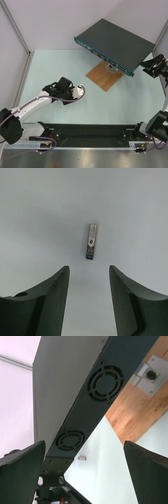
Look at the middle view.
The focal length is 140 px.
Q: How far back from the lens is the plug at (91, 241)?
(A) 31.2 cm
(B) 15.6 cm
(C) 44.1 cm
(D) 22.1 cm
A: (D) 22.1 cm
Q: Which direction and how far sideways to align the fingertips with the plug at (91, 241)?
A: right 0.4 cm
